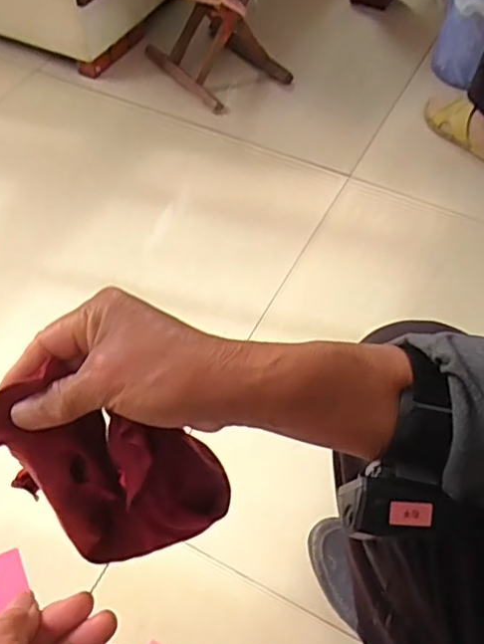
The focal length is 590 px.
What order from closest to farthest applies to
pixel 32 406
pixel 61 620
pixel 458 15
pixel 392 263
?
pixel 61 620 → pixel 32 406 → pixel 392 263 → pixel 458 15

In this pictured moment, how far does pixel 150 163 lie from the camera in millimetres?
1200

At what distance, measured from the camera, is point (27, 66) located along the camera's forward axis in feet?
4.722

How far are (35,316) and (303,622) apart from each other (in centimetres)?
64.8

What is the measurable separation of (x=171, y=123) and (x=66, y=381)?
1077mm

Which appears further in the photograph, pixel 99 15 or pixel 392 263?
pixel 99 15

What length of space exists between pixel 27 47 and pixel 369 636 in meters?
1.426

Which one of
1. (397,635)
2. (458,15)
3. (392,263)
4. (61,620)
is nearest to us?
(61,620)

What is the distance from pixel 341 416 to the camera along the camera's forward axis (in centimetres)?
32.0

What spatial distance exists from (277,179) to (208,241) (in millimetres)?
182

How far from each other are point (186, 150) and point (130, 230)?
0.235m

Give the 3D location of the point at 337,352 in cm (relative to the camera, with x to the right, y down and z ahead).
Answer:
(5.0, 1.7, 31.6)

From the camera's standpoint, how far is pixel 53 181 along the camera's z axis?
1.154 m

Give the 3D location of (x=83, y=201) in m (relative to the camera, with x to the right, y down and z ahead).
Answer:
(-0.307, -0.232, 1.133)

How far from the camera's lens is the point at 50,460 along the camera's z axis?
0.333m

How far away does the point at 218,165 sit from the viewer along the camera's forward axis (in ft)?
3.907

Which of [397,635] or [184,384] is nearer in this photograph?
[184,384]

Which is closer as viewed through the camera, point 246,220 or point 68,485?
point 68,485

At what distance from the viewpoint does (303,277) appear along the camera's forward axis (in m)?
1.069

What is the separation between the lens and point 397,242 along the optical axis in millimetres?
1126

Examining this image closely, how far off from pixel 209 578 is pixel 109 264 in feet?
1.856

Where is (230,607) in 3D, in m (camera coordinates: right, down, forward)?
(-0.015, 0.367, 0.737)

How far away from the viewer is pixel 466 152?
1.307m
